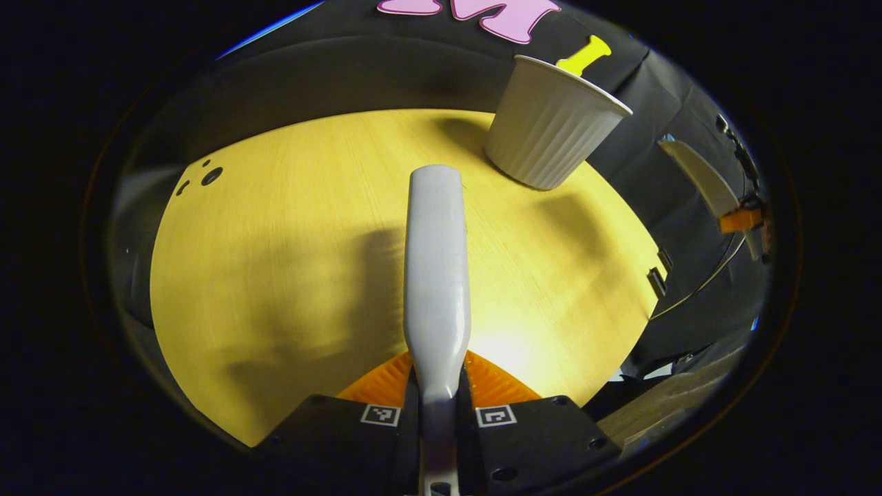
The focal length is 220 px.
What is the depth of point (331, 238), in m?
0.199
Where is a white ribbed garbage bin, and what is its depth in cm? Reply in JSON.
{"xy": [551, 131], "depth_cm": 20.6}
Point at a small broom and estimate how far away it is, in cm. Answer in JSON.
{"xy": [437, 262], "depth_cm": 10.7}
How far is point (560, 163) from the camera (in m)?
0.248
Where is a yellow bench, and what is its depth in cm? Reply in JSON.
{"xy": [275, 240], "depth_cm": 18.2}
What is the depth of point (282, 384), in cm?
12.1
